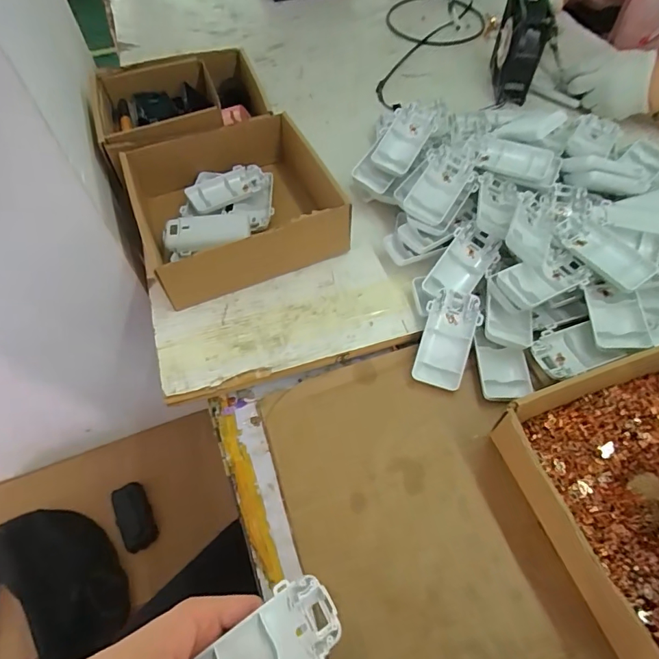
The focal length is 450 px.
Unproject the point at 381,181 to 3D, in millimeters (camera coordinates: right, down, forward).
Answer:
(61, -173, 524)

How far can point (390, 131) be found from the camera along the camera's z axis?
0.53 m

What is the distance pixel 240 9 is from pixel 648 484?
976 millimetres

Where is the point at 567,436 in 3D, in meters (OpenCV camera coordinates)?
(0.201, 0.090, 0.379)

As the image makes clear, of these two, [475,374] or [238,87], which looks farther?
[238,87]

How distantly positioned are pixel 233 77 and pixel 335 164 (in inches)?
8.15

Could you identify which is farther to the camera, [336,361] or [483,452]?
[336,361]

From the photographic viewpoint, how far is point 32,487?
30.77 inches

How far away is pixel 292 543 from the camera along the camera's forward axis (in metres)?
0.37

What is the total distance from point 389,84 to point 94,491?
840 millimetres

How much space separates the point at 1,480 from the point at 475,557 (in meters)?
0.80

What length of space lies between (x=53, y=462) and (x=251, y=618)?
66.5 centimetres

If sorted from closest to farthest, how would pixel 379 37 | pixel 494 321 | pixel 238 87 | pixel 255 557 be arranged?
pixel 255 557, pixel 494 321, pixel 238 87, pixel 379 37

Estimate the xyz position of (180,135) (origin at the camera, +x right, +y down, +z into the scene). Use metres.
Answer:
(-0.174, -0.226, 0.523)

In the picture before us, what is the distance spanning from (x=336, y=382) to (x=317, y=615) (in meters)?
0.20

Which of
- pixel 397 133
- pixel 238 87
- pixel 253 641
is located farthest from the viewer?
pixel 238 87

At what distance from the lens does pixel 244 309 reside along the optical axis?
47.3 cm

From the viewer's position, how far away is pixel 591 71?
59.9 cm

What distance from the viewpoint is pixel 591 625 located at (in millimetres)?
324

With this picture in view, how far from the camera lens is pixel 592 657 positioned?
0.32 metres

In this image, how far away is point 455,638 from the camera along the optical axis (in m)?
0.33

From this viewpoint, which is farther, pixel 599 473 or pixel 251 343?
pixel 251 343

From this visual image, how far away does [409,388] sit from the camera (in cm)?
43.1
